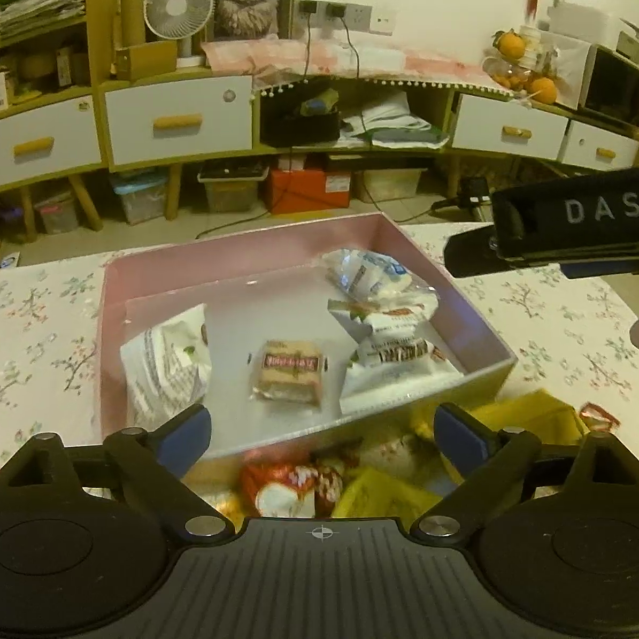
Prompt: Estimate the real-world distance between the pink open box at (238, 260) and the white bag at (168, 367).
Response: approximately 15.0 centimetres

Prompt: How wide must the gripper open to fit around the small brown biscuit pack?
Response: approximately 4.1 centimetres

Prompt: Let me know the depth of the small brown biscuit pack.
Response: approximately 24.6 centimetres

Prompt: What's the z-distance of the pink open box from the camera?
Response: approximately 34.3 centimetres

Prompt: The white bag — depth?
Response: approximately 21.6 centimetres

